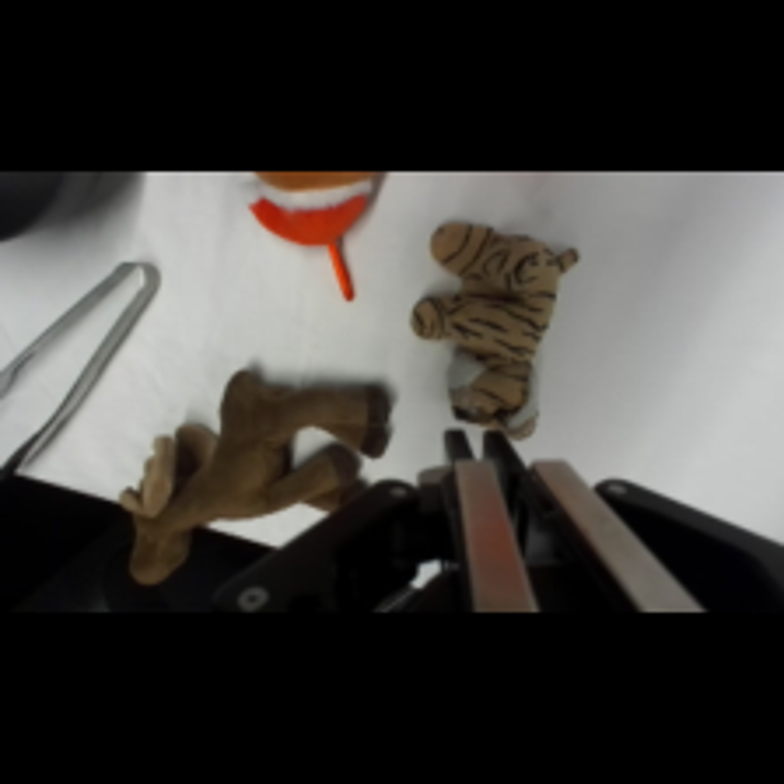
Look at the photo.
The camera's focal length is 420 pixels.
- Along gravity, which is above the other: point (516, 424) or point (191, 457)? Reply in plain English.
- Of point (516, 424) and point (191, 457), point (516, 424) is higher.
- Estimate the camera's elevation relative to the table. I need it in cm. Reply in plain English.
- The lens's height over the table is 31.5cm.
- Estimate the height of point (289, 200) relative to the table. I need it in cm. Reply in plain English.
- Measured up from the table, point (289, 200) is at 5.0cm.
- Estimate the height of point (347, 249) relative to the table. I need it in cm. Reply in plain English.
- Measured up from the table, point (347, 249) is at 0.0cm.
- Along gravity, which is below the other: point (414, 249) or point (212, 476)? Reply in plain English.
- Of point (414, 249) and point (212, 476), point (414, 249) is lower.
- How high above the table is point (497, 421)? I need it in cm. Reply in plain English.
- Measured up from the table, point (497, 421) is at 4.5cm.
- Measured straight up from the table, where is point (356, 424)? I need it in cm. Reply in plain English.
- Measured up from the table, point (356, 424) is at 3.0cm.
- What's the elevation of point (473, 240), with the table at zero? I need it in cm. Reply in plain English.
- Measured up from the table, point (473, 240) is at 2.3cm.
